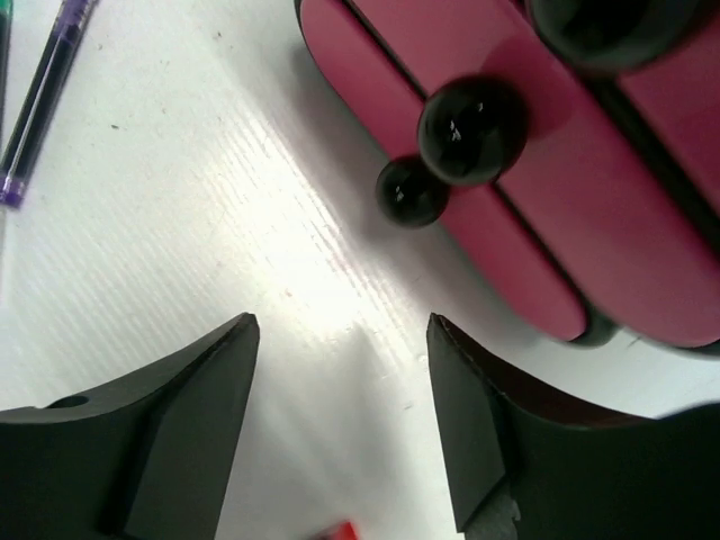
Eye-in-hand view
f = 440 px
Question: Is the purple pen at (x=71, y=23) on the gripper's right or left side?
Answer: Left

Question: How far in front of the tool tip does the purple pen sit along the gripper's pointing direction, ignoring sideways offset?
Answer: 5.1 inches

